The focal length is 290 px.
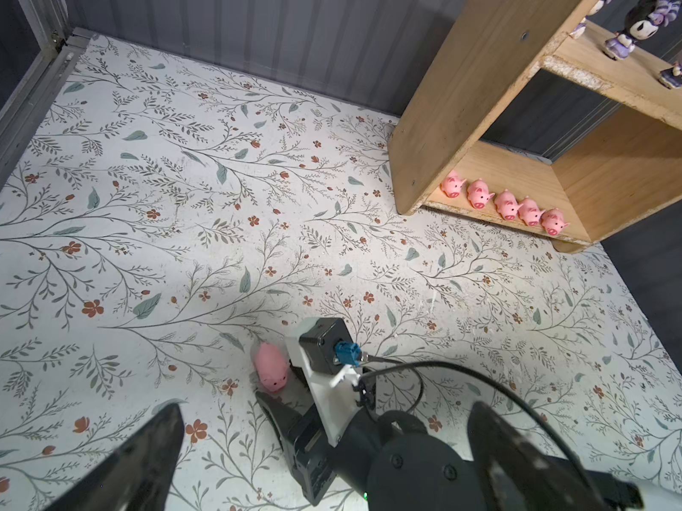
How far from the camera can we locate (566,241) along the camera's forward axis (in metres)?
0.622

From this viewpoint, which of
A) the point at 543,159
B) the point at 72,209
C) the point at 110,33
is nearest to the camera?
the point at 72,209

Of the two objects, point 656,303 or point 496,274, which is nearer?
point 496,274

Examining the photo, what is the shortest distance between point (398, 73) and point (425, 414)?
0.628 m

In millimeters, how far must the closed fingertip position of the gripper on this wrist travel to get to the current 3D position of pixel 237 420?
250

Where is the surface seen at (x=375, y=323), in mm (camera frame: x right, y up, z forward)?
(47, -89, 406)

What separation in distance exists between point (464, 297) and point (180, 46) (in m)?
0.685

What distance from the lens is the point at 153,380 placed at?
0.283 meters

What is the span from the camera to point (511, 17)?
347 millimetres

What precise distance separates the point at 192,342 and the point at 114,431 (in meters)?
0.095

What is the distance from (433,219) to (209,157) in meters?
0.407

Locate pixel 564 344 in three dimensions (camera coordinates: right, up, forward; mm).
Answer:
(387, -145, 522)

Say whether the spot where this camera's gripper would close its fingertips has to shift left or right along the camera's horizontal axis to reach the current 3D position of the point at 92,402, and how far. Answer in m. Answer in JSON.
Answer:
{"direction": "left", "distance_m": 0.228}

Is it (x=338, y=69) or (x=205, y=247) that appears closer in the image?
(x=205, y=247)

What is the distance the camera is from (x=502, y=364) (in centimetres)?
45.4

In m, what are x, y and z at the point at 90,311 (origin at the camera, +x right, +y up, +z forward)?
(-0.265, -0.056, 0.289)

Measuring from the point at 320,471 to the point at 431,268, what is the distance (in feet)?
1.118

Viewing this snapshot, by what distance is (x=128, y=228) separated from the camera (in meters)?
0.343

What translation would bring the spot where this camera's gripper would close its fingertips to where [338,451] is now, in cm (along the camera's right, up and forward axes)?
(0.3, -9.9, 14.2)

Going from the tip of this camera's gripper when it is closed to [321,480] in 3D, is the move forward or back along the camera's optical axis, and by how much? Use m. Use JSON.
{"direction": "forward", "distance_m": 0.146}

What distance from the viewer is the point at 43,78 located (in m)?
0.419

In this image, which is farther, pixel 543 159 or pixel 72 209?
pixel 543 159

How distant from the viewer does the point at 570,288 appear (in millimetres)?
605

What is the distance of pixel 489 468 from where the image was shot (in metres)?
0.086

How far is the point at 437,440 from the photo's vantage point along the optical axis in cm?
16.3

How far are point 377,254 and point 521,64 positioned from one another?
277mm

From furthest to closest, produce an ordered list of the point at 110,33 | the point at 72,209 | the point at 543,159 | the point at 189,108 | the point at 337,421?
the point at 543,159
the point at 110,33
the point at 189,108
the point at 72,209
the point at 337,421
